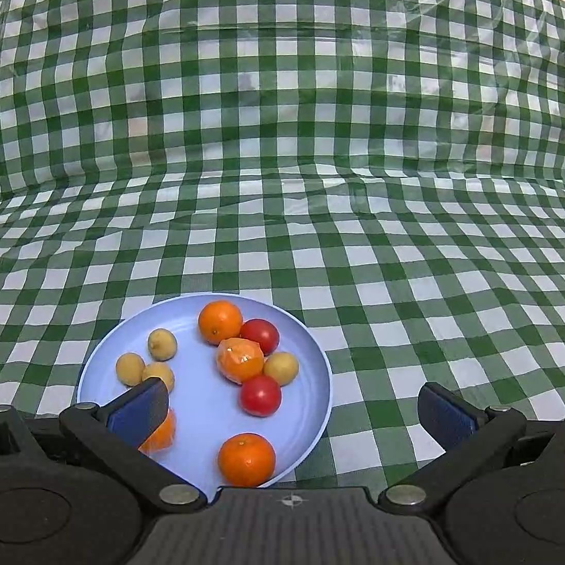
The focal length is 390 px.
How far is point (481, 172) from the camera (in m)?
0.649
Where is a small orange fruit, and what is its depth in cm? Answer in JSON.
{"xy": [246, 457], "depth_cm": 22.6}
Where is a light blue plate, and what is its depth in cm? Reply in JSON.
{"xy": [203, 403], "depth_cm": 29.2}
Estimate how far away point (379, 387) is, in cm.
31.2
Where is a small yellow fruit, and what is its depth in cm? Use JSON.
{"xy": [161, 341], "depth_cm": 31.3}
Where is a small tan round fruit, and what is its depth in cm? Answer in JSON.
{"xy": [280, 366], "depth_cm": 29.7}
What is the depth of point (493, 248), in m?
0.480
